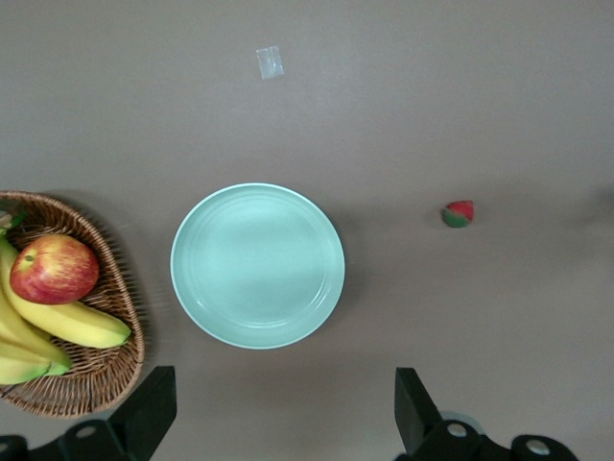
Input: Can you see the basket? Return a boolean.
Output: True
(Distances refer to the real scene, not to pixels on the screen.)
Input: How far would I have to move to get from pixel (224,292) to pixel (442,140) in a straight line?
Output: Around 0.309 metres.
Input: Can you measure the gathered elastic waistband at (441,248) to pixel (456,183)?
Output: I don't see any gathered elastic waistband in this image.
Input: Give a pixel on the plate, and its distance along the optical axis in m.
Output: (258,267), 0.444 metres
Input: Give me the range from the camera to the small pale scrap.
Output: About 0.397 metres.
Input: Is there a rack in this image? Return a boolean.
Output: False
